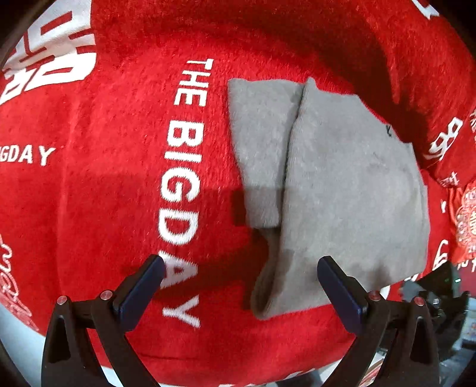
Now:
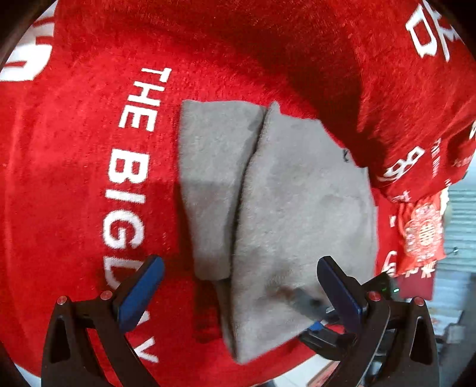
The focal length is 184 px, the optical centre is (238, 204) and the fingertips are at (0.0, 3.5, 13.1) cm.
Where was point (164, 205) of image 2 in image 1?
[219, 163]
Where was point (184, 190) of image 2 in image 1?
[236, 148]
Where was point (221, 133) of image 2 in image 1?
[265, 103]
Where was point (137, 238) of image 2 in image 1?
[193, 191]
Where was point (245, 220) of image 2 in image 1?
[294, 172]
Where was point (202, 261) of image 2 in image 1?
[254, 209]
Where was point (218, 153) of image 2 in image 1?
[264, 119]
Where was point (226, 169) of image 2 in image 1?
[274, 130]
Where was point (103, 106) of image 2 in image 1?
[157, 91]
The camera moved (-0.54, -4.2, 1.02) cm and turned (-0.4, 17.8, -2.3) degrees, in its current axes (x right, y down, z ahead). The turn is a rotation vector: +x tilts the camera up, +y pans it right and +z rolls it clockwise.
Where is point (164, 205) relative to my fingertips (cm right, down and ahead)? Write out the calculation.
In image 1: (219, 163)
Lens distortion: small
With the camera's turn undone = (219, 163) rotated by (0.4, -17.8, 2.3) degrees = (159, 156)
Disparity in y = 156 - 205 = -49 px
Pixels from centre = 156 - 204 = -48 px
Depth = (focal length * move down - pixels from centre * move ahead) / disparity = (184 * (-4.2) - (-48) * 1.02) / (-49) = (-772.8 - (-48.96)) / (-49) = -723.84 / (-49) = 14.8 cm
Right of the camera ≈ -6.3 cm
Down from the camera ≈ 0.1 cm
From the fingertips = (right, down, depth) - fingertips = (-6.3, 0.1, 14.8) - (0.0, 3.5, 13.1) = (-6.3, -3.4, 1.7) cm
Would closing now pinch that exact spot? no
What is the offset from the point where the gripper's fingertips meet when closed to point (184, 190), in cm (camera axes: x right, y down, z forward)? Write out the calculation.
In image 1: (236, 148)
Lens distortion: small
With the camera's turn undone = (236, 148) rotated by (0.4, -17.8, 2.3) degrees = (179, 142)
Disparity in y = 142 - 190 = -48 px
Pixels from centre = 142 - 204 = -62 px
Depth = (focal length * move down - pixels from centre * move ahead) / disparity = (184 * (-4.2) - (-62) * 1.02) / (-48) = (-772.8 - (-63.24)) / (-48) = -709.56 / (-48) = 14.8 cm
Right of the camera ≈ -4.5 cm
Down from the camera ≈ -1.1 cm
From the fingertips = (right, down, depth) - fingertips = (-4.5, -1.1, 14.8) - (0.0, 3.5, 13.1) = (-4.5, -4.6, 1.7) cm
Would closing now pinch that exact spot? no
